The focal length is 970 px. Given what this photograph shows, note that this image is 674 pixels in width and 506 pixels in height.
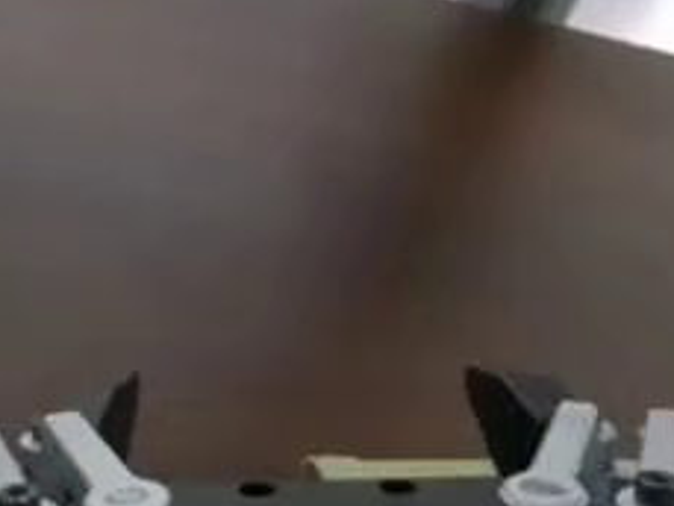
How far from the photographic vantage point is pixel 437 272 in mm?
376

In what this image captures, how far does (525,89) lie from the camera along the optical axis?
0.526 metres

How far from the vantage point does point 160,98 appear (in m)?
0.405

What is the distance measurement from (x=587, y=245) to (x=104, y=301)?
0.713ft

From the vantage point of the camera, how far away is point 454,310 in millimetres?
363

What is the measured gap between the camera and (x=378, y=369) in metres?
0.326

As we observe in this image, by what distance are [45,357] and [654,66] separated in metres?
0.462

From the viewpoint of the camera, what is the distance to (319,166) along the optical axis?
1.326 feet

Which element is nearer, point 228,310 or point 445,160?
point 228,310

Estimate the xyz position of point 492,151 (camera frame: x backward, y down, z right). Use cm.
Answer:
(-46.3, -4.9, 7.3)

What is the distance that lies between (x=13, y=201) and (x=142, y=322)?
6.7 cm

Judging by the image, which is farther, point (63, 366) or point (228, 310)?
point (228, 310)

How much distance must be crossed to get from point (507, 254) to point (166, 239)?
0.473 ft

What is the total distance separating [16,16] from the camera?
0.416m

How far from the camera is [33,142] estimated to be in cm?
35.4

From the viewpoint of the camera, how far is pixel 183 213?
354mm

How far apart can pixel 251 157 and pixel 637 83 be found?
11.48 inches

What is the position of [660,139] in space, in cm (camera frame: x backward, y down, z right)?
(-53.0, -6.2, 17.4)

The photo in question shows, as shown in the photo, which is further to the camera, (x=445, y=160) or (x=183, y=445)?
(x=445, y=160)

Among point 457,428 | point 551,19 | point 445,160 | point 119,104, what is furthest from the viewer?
point 551,19

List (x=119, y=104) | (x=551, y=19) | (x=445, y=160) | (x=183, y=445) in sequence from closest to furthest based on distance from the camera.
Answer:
(x=183, y=445)
(x=119, y=104)
(x=445, y=160)
(x=551, y=19)

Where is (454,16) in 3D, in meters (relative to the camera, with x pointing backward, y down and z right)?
(-0.571, -0.141, 0.070)

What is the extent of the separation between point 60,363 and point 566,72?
1.236 feet
